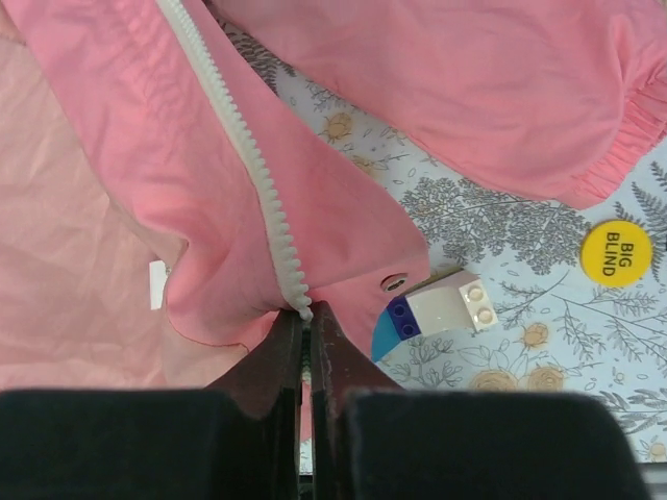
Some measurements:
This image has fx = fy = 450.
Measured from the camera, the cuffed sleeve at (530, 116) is 12 in away.
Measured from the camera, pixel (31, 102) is 13 in away.
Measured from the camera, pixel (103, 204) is 13 in away.
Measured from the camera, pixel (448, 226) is 14 in away.
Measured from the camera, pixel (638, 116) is 12 in away.
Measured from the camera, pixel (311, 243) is 6 in away.
